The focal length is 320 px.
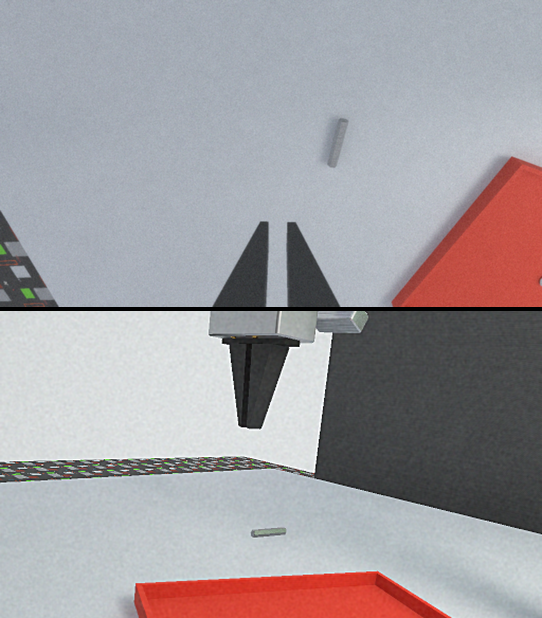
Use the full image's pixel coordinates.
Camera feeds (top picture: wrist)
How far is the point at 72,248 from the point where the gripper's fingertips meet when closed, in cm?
26.0

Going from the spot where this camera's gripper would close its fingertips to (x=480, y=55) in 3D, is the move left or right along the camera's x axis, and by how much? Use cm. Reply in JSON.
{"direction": "right", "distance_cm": 14.0}

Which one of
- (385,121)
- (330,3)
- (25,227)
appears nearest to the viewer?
(330,3)

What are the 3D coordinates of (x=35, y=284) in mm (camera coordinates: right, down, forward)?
(-1088, 605, 1467)

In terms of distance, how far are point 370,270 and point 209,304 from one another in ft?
0.584

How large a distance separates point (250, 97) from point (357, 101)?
0.080 meters

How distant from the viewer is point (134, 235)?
1.003 feet

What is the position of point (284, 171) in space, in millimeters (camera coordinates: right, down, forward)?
(12, 15, 266)

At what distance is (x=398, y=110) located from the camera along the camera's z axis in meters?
0.238

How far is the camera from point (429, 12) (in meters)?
0.206

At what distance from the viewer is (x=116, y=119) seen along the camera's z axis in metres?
0.249

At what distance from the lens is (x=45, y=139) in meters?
0.259

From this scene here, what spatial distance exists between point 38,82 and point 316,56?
20.7cm

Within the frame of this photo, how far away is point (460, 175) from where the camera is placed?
263 millimetres

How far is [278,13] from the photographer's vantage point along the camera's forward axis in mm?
209

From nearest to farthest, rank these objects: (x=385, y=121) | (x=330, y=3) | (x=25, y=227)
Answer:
(x=330, y=3), (x=385, y=121), (x=25, y=227)

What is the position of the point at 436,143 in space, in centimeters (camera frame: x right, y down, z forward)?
(13.0, -0.8, 24.9)

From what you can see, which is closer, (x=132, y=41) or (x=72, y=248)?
(x=132, y=41)

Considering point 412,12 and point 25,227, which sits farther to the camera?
point 25,227

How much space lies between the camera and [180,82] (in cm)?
23.3

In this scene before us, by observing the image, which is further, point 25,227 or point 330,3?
point 25,227

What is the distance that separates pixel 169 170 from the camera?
0.270 meters

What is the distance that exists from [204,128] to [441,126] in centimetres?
18.3

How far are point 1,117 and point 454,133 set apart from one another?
0.356 m

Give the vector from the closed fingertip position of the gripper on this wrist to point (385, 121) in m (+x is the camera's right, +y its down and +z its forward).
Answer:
(0.084, -0.065, 0.081)

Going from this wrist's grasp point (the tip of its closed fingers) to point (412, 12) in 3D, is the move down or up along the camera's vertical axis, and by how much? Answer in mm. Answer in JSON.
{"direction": "up", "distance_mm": 132}

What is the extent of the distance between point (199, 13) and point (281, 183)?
0.145m
